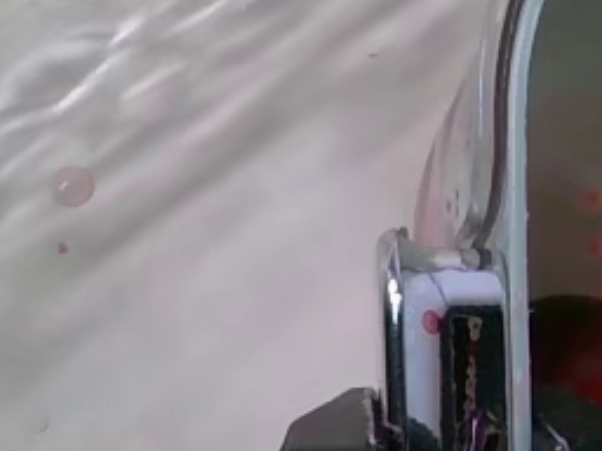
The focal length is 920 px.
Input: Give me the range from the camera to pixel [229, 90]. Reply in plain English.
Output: Seen from the camera, pixel [229, 90] lies at a depth of 0.158 metres.
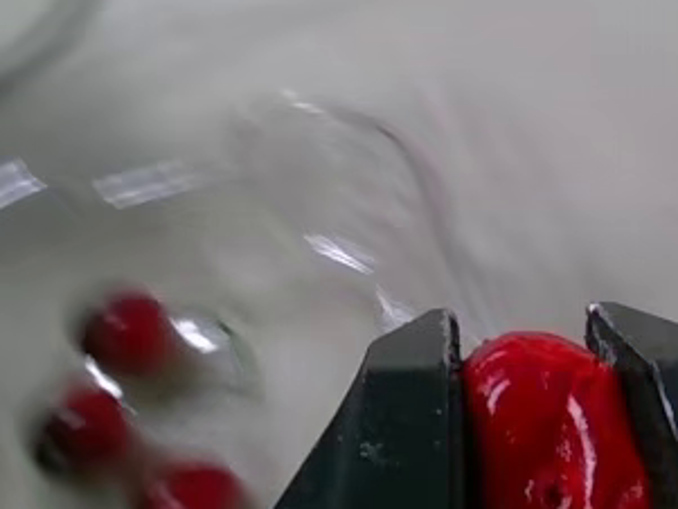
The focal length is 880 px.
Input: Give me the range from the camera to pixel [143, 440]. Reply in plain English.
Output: Seen from the camera, pixel [143, 440] lies at a depth of 0.294 metres.
